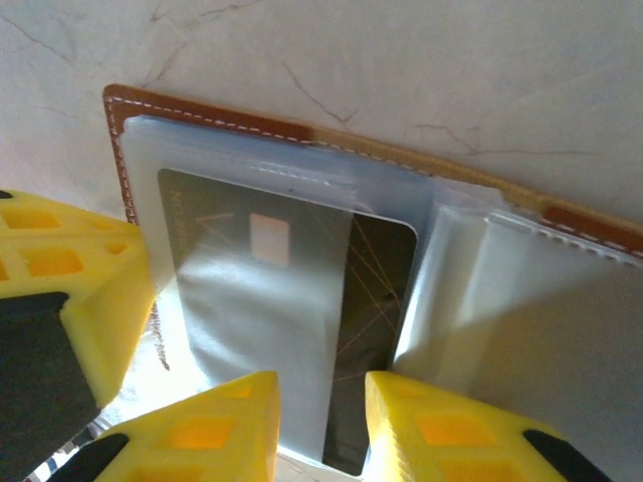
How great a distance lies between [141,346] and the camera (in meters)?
0.17

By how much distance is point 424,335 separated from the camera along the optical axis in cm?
7.5

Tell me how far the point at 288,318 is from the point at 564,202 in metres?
0.06

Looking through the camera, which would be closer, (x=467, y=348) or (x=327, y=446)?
(x=467, y=348)

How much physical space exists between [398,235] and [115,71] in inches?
3.32

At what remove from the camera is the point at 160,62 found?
0.09 meters

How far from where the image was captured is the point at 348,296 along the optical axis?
0.258 ft

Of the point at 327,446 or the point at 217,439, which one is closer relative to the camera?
the point at 217,439

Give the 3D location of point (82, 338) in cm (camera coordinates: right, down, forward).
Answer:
(-4.6, 1.9, 7.8)

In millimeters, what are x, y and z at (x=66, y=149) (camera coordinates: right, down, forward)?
(-81, -30, 127)

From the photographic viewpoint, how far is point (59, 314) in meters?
0.07

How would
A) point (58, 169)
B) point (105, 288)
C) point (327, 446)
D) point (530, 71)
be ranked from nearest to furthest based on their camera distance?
point (530, 71) < point (105, 288) < point (327, 446) < point (58, 169)

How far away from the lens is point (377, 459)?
8.1 centimetres

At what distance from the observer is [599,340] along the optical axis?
0.213 ft

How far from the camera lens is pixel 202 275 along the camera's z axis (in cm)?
9.5

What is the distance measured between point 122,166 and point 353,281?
8.0cm

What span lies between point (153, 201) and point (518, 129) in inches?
3.01
